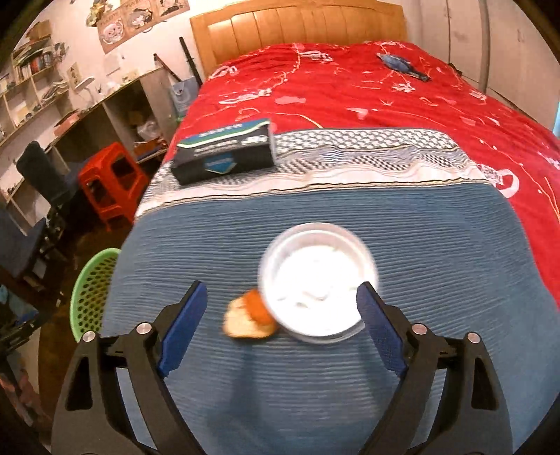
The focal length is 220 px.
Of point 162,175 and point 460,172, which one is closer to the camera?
point 460,172

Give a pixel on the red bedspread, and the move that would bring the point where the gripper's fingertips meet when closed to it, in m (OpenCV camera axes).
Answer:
(350, 95), offset (0.191, -0.402, 0.372)

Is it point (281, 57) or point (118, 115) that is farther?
point (118, 115)

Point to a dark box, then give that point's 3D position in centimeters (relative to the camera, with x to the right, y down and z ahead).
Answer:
[224,152], at (-8.7, -11.2, 30.8)

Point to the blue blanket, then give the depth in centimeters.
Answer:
[315,385], 13.0 centimeters

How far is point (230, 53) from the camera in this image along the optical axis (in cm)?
119.3

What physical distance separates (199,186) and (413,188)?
1.057 feet

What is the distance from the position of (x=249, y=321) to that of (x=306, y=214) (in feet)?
0.45

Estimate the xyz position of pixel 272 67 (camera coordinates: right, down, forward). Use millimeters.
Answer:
(-54, -891, 977)

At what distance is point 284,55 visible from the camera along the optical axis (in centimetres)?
101.3

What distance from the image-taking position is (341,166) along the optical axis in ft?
0.99

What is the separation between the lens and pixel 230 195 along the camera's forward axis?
0.30 metres

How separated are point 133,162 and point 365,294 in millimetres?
1524

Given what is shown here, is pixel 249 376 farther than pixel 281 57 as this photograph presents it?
No

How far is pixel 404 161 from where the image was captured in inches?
11.51

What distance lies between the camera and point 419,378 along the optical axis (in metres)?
0.04

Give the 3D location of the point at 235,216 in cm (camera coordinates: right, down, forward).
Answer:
(-5.7, -1.2, 26.1)

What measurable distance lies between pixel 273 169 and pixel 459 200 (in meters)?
0.29

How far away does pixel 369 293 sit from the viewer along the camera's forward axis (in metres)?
0.10

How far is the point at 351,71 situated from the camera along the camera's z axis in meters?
0.84
